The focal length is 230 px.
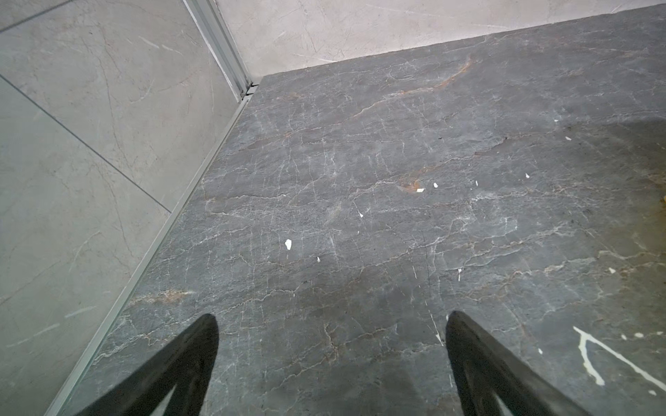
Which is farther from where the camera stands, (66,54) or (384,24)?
(384,24)

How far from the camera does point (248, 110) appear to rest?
1.281ft

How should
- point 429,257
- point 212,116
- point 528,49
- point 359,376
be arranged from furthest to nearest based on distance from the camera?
point 212,116 > point 528,49 > point 429,257 > point 359,376

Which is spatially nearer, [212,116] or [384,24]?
[384,24]

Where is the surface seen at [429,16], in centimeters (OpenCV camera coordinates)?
(15.4, -27.0, 37.1)

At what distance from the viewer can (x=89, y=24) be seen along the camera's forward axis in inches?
10.50

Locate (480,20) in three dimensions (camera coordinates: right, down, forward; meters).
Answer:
(0.230, -0.258, 0.363)

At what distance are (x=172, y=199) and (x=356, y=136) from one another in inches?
11.69

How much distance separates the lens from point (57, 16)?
24.0 cm

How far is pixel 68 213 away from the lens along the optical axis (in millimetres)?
247

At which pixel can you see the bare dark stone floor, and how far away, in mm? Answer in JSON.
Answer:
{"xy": [360, 180], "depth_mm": 243}

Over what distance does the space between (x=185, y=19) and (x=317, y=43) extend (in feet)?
0.73

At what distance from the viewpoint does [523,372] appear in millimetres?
63

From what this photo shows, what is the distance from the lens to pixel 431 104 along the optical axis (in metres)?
0.29

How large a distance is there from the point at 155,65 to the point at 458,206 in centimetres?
43.4

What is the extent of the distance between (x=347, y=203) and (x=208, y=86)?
369 millimetres

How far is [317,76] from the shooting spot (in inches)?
15.72

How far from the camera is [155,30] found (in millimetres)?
339
